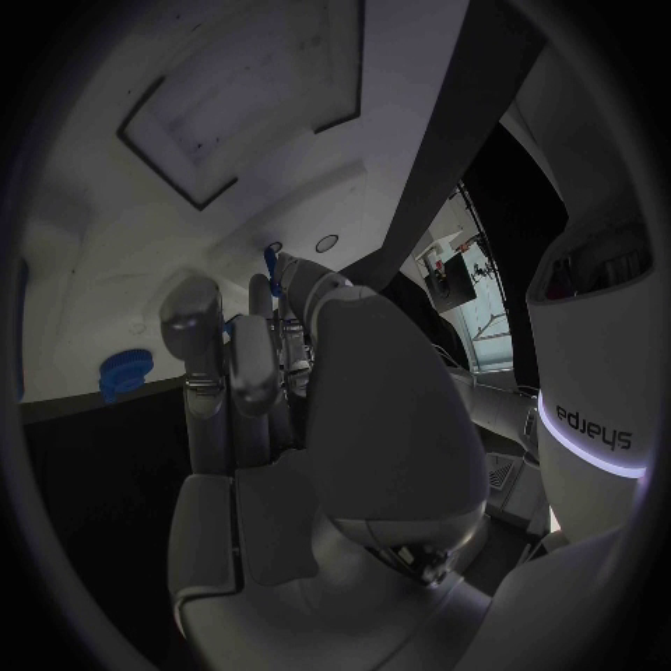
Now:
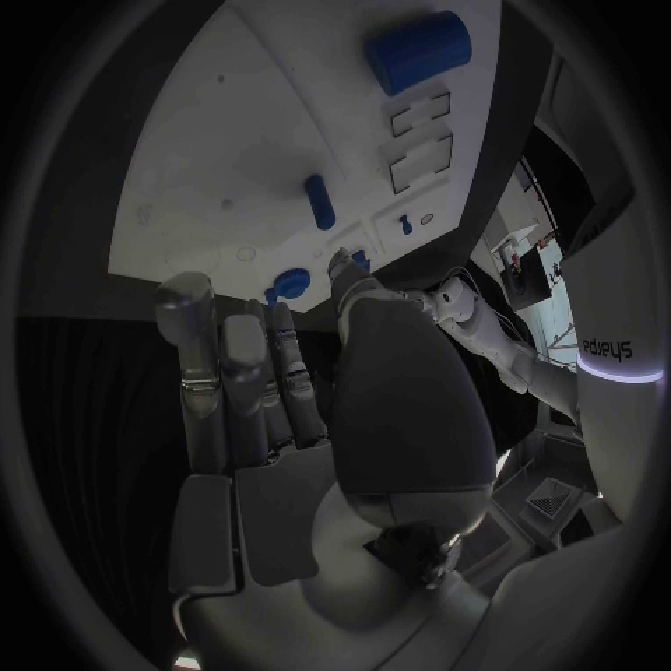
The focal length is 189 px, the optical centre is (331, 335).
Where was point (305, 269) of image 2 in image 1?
[143, 348]
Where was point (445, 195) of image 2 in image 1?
[358, 197]
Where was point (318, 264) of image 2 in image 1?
[154, 339]
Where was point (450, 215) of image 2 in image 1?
[370, 232]
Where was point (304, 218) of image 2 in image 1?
[50, 318]
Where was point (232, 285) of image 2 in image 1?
[53, 390]
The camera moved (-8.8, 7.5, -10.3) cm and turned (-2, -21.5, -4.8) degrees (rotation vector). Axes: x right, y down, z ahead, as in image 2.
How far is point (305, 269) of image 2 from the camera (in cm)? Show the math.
In image 1: (143, 348)
Lens distortion: too large to triangulate
Depth ≈ 28.9 cm
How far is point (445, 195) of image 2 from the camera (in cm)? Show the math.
In image 1: (358, 197)
Lens distortion: too large to triangulate
Depth ≈ 20.6 cm
